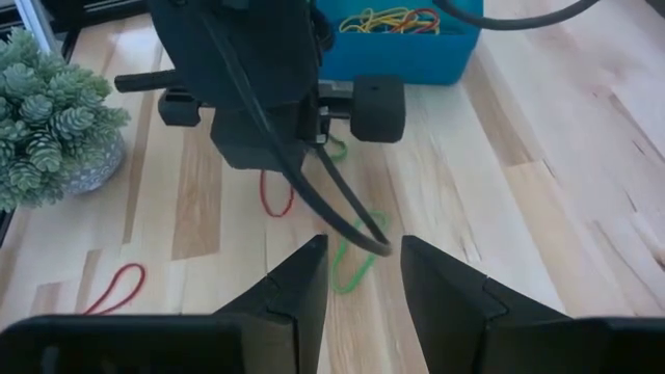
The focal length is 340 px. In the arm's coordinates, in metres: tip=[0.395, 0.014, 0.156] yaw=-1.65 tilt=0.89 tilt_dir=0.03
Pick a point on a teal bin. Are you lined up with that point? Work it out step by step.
Teal bin: at (426, 57)
Going straight down, the gripper lands at: (377, 324)
Error right in the picture ≈ 0.062 m
Error up in the picture ≈ 0.235 m
Picture right, in the arm's axes = (cos(yaw), sin(yaw)) = (cos(-1.65), sin(-1.65)) = (-0.079, -0.997)
Picture up, in the arm's axes = (-sin(yaw), cos(yaw)) = (0.997, -0.079)
Move = error right · picture right + error up · picture up = 0.062 · (-0.079, -0.997) + 0.235 · (0.997, -0.079) = (0.229, -0.080) m
Target = tip + move = (0.395, 0.014) + (0.229, -0.080) = (0.624, -0.066) m
Length of the move = √(0.229² + (-0.080)²) = 0.243 m
Lined up (within 0.02 m)? 0.243 ≥ 0.02, so no
